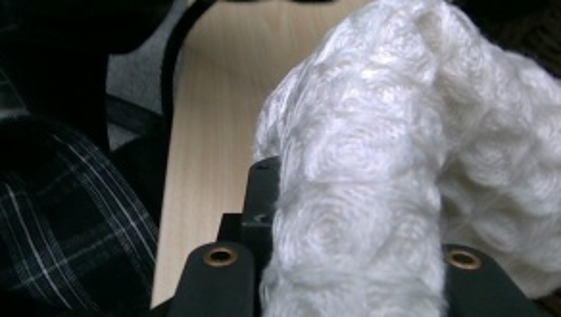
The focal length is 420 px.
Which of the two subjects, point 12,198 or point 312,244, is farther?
point 12,198

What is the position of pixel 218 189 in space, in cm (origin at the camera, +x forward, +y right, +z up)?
(23.0, -3.4, -1.7)

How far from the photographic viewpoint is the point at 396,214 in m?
0.07

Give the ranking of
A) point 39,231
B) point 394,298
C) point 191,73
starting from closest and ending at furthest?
point 394,298 → point 39,231 → point 191,73

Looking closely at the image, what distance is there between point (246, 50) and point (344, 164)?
9.77 inches

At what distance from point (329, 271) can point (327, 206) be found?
0.01 m

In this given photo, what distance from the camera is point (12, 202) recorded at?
0.23 m

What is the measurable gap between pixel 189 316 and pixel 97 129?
35.6 cm

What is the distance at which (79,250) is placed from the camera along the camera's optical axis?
23.1 cm

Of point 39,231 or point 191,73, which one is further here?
point 191,73

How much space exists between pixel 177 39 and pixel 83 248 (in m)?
0.16

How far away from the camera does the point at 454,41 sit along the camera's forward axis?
8.0 cm

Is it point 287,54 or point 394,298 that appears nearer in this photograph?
point 394,298

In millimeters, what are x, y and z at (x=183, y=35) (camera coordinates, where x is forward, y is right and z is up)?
(295, -69, 87)

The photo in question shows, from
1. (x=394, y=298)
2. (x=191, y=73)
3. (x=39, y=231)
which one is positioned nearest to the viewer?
(x=394, y=298)

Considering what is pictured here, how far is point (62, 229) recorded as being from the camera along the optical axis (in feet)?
0.77

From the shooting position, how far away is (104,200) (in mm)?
246

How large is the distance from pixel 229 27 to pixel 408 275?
0.934 feet

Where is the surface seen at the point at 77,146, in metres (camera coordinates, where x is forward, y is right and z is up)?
(0.245, -0.120, 0.007)

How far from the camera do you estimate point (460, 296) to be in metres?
0.07

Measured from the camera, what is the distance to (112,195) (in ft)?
0.81

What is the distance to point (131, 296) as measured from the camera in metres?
0.24

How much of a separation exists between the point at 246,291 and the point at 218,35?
10.71 inches
